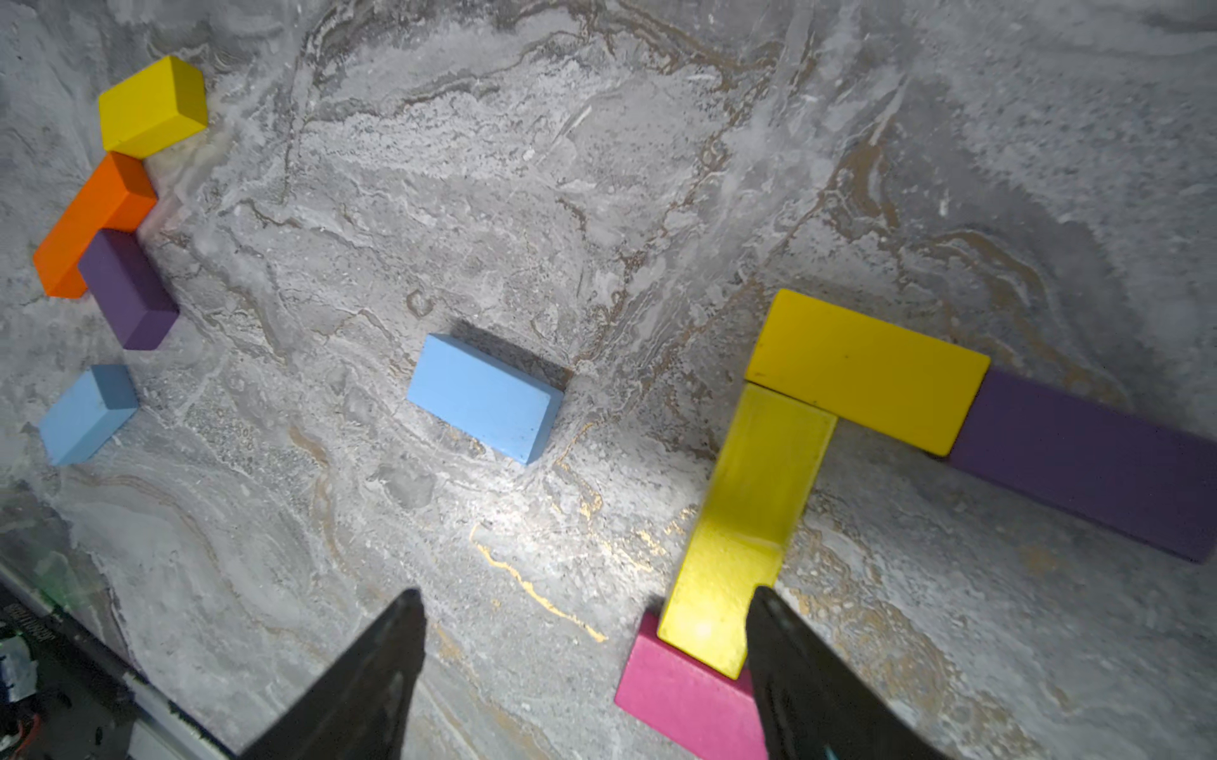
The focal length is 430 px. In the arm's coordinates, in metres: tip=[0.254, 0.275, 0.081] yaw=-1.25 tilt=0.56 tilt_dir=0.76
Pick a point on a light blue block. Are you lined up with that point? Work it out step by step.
Light blue block: at (479, 394)
Where the gripper would land: (641, 518)
Offset right in the image ≈ -0.062 m
Offset up in the image ≈ 0.045 m
Image right, in the arm's axes = (cos(yaw), sin(yaw)) = (cos(-1.25), sin(-1.25)) = (0.315, -0.949)
Image up, in the arm's axes = (-sin(yaw), cos(yaw)) = (0.949, 0.315)
Move = offset right · image right + offset up · image up = -0.062 · (0.315, -0.949) + 0.045 · (0.949, 0.315) = (0.023, 0.073) m
Goal = tip + move = (0.254, 0.275) + (0.023, 0.073) = (0.277, 0.348) m
Length of the move = √(0.023² + 0.073²) = 0.077 m
Lined up (within 0.02 m)? 0.077 ≥ 0.02, so no
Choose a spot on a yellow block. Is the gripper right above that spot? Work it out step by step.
Yellow block: at (779, 434)
Where the gripper would land: (641, 518)
Offset right in the image ≈ 0.048 m
Offset up in the image ≈ 0.035 m
Image right, in the arm's axes = (cos(yaw), sin(yaw)) = (cos(-1.25), sin(-1.25)) = (0.315, -0.949)
Image up, in the arm's axes = (-sin(yaw), cos(yaw)) = (0.949, 0.315)
Move = offset right · image right + offset up · image up = 0.048 · (0.315, -0.949) + 0.035 · (0.949, 0.315) = (0.048, -0.035) m
Goal = tip + move = (0.254, 0.275) + (0.048, -0.035) = (0.302, 0.240) m
Length of the move = √(0.048² + (-0.035)²) = 0.059 m
Lined up (within 0.02 m)? 0.059 ≥ 0.02, so no
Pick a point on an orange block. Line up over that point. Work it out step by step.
Orange block: at (116, 199)
Where the gripper would land: (641, 518)
Offset right in the image ≈ -0.286 m
Offset up in the image ≈ 0.140 m
Image right, in the arm's axes = (cos(yaw), sin(yaw)) = (cos(-1.25), sin(-1.25)) = (0.315, -0.949)
Image up, in the arm's axes = (-sin(yaw), cos(yaw)) = (0.949, 0.315)
Move = offset right · image right + offset up · image up = -0.286 · (0.315, -0.949) + 0.140 · (0.949, 0.315) = (0.043, 0.316) m
Goal = tip + move = (0.254, 0.275) + (0.043, 0.316) = (0.297, 0.591) m
Length of the move = √(0.043² + 0.316²) = 0.319 m
Already lined up (within 0.02 m)? 0.319 ≥ 0.02, so no
